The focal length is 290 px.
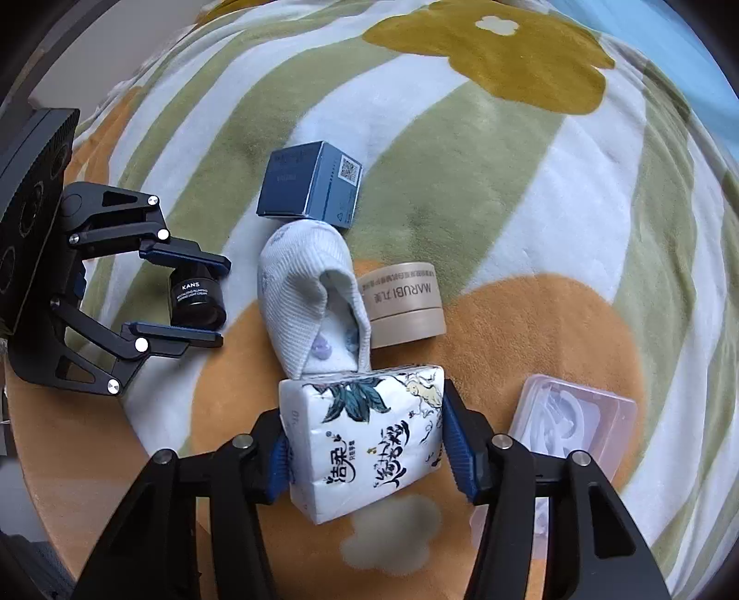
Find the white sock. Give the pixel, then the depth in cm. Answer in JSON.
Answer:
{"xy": [310, 296], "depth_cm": 10.0}

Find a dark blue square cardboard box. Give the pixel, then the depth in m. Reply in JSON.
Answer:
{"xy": [308, 185], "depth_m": 0.116}

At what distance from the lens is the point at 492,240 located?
0.126 meters

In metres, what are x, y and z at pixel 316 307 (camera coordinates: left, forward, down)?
(0.019, 0.101, -0.002)

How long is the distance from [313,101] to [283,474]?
218 mm

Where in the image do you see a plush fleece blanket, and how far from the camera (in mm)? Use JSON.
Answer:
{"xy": [531, 222], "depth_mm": 123}

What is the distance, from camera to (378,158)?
14.3cm

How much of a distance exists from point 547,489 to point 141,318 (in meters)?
0.256

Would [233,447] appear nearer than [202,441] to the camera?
Yes

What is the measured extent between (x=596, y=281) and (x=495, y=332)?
66 mm

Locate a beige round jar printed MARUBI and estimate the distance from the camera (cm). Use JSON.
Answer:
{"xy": [407, 305], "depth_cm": 11.5}

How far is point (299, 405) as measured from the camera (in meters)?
0.080

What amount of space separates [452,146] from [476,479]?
0.157 meters

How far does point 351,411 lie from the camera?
8.2 cm

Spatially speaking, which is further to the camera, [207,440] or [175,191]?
[175,191]

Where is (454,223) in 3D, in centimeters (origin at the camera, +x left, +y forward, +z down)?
(-4.2, 13.0, -4.4)

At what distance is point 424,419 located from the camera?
0.095 m

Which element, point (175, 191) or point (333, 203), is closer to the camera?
point (333, 203)

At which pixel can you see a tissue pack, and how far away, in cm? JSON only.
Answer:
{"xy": [365, 439], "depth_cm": 8.4}

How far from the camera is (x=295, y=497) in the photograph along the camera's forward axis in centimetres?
8.4

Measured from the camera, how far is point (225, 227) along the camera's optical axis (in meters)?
0.157

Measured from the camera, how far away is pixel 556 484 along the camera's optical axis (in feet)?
0.197
